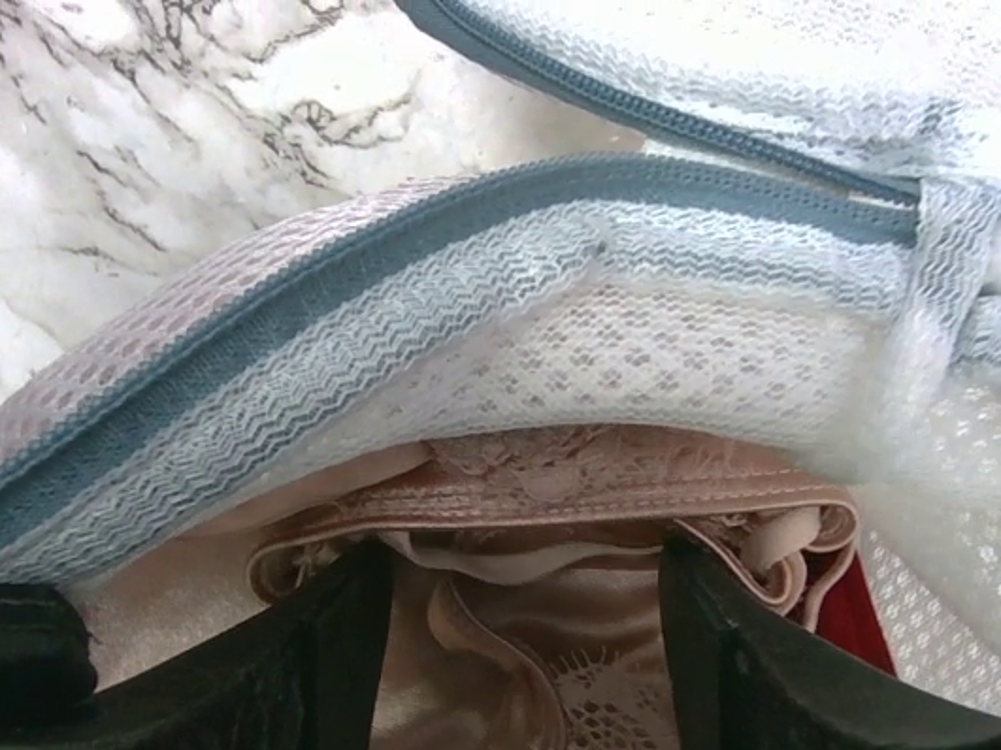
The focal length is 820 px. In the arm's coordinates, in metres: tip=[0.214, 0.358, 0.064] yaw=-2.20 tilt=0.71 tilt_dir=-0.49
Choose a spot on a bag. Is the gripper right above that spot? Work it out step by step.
Bag: at (732, 366)
Spot straight below the gripper: (520, 558)
Offset right in the image ≈ 0.032 m
Offset up in the image ≈ 0.038 m
Image right, in the arm's axes = (cos(yaw), sin(yaw)) = (cos(-2.20), sin(-2.20)) = (-0.589, -0.808)
Image up, in the arm's axes = (-sin(yaw), cos(yaw)) = (0.808, -0.589)
Move = offset right * image right + offset up * image up = 0.032 * (-0.589, -0.808) + 0.038 * (0.808, -0.589) = (0.012, -0.048) m
Target = tip + move = (0.214, 0.358) + (0.012, -0.048) = (0.226, 0.310) m
Length of the move = sqrt(0.012^2 + (-0.048)^2) = 0.049 m
Lined up (within 0.02 m)? 0.049 >= 0.02, so no
